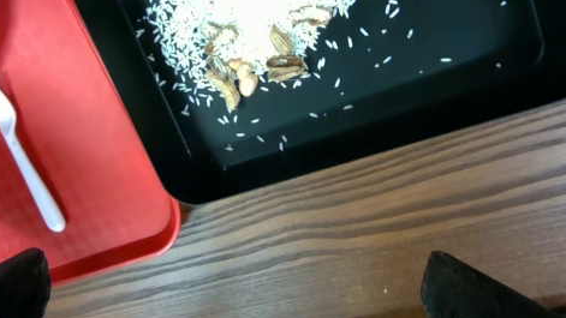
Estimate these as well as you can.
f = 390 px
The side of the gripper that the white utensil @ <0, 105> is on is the left.
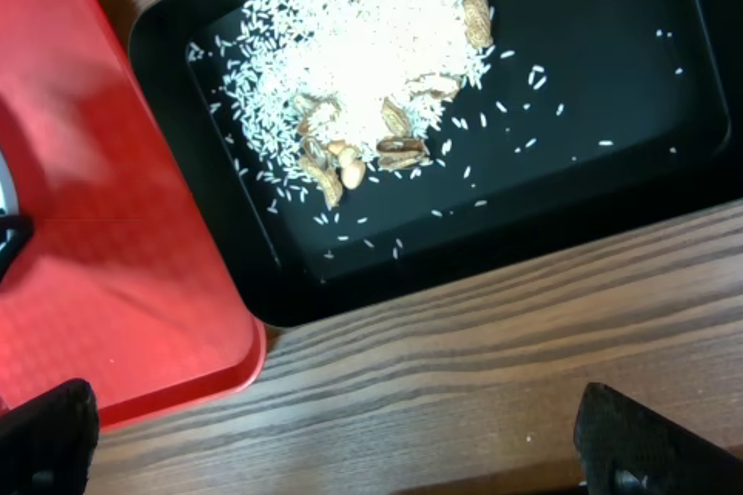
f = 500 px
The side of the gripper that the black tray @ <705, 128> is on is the right.
